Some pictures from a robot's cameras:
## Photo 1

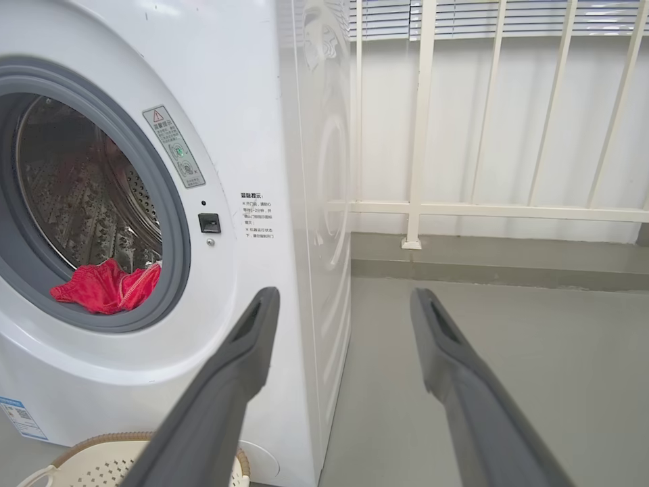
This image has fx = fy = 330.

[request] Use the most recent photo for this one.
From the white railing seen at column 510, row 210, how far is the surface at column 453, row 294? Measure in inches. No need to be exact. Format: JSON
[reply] {"answer_in": 15}
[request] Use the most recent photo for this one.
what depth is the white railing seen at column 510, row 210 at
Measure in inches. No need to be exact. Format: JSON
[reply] {"answer_in": 47}
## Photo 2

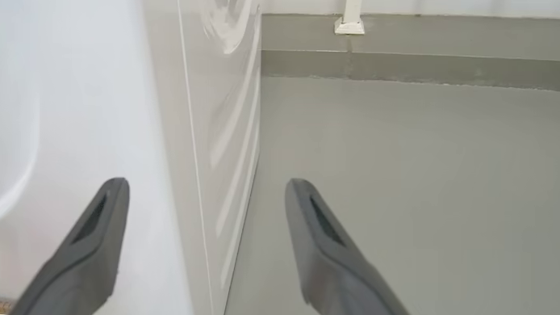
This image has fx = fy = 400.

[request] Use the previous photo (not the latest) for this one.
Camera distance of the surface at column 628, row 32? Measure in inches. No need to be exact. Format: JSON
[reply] {"answer_in": 37}
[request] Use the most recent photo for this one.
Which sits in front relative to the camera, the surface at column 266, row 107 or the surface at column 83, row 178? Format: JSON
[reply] {"answer": "surface at column 83, row 178"}
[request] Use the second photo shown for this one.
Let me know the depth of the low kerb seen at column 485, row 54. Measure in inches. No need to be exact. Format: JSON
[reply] {"answer_in": 41}
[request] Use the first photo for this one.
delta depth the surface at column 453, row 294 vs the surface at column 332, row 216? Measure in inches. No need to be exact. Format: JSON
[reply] {"answer_in": 23}
